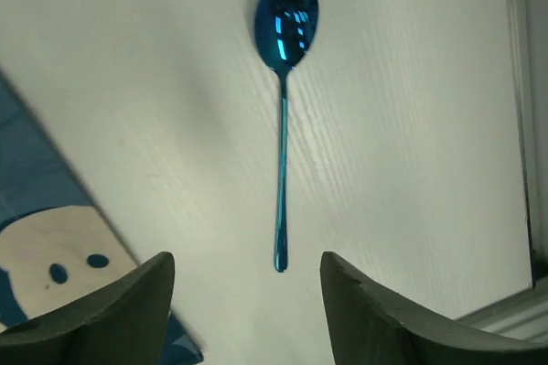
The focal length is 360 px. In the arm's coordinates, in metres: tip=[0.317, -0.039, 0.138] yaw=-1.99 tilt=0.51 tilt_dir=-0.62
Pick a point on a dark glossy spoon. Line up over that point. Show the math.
Dark glossy spoon: at (286, 16)
Spot straight below the gripper: (229, 174)
Offset right in the picture ≈ 0.033 m
Offset up in the picture ≈ 0.101 m
Picture right, in the arm's axes = (cos(yaw), sin(yaw)) = (cos(-1.99), sin(-1.99)) = (-0.407, -0.913)
Picture up, in the arm's axes = (-sin(yaw), cos(yaw)) = (0.913, -0.407)
Move = offset right · picture right + offset up · picture up = 0.033 · (-0.407, -0.913) + 0.101 · (0.913, -0.407) = (0.079, -0.071) m
Target = tip + move = (0.317, -0.039) + (0.079, -0.071) = (0.396, -0.110) m
Length of the move = √(0.079² + (-0.071)²) = 0.106 m
Already lined up (within 0.02 m)? 0.106 ≥ 0.02, so no
